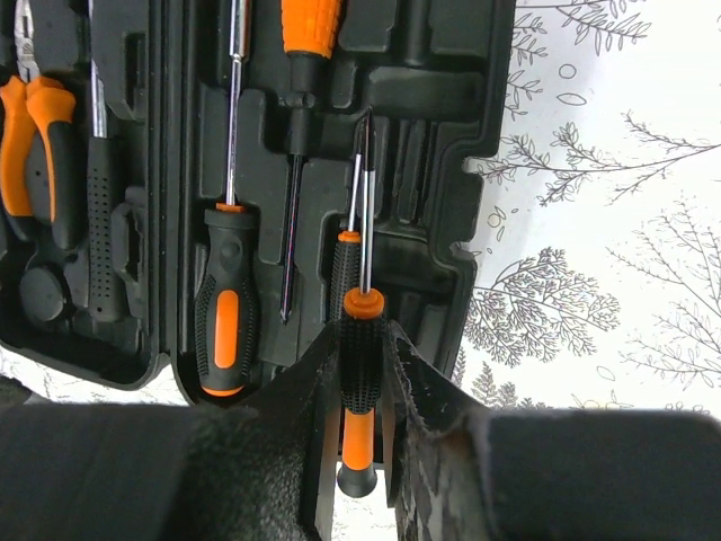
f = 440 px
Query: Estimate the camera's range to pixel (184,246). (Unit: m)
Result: About 0.220 meters.
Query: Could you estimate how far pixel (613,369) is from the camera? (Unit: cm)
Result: About 19.6 centimeters.
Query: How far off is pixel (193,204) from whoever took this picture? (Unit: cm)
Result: About 21.5 centimeters.
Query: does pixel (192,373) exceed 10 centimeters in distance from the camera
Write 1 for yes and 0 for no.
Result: 1
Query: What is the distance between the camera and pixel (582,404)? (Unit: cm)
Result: About 20.3 centimeters.
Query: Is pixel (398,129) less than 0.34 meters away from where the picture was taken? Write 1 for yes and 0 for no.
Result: 1
